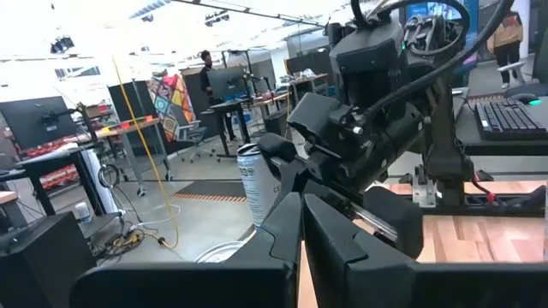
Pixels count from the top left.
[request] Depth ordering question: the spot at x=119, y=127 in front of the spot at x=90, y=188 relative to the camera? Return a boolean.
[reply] False
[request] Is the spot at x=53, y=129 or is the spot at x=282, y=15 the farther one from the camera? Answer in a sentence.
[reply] Of the spot at x=53, y=129 and the spot at x=282, y=15, the one farther from the camera is the spot at x=282, y=15.
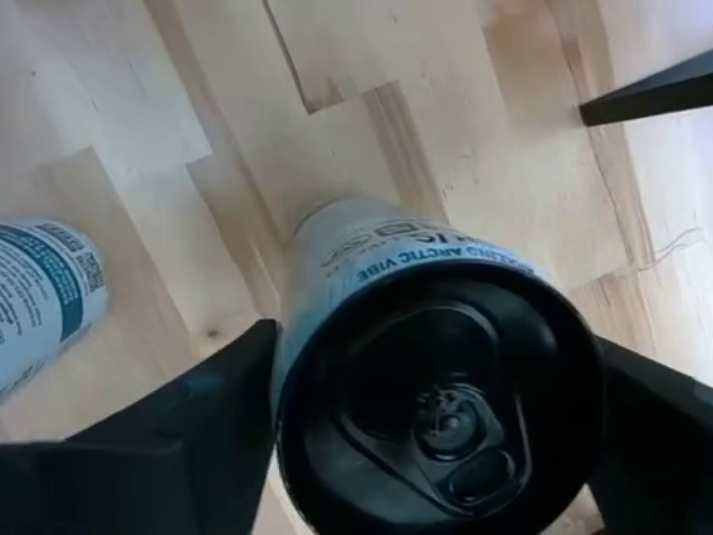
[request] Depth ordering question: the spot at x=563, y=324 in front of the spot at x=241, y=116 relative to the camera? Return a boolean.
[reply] True
